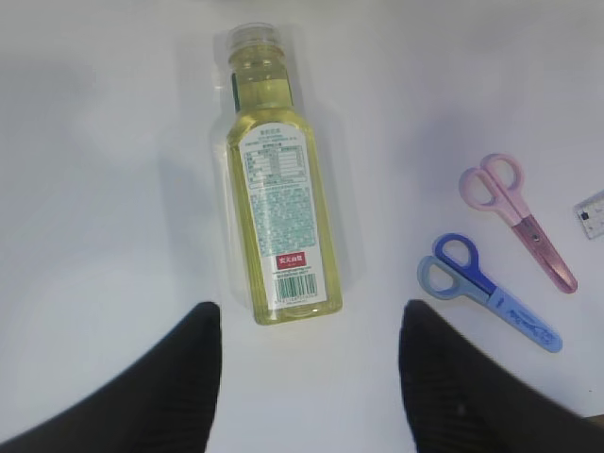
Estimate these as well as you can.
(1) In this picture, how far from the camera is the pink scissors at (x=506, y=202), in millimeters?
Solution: It's roughly 366 mm from the lens.
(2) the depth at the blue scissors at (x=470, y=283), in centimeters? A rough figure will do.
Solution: Somewhere near 35 cm.
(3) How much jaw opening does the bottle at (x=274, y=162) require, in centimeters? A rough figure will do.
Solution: It's about 6 cm across.
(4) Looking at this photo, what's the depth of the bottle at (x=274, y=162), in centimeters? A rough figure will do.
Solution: Close to 29 cm.
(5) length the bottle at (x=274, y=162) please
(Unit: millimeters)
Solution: Around 202 mm long.
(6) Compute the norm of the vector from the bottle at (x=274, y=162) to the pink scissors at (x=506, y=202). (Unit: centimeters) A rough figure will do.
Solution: roughly 19 cm
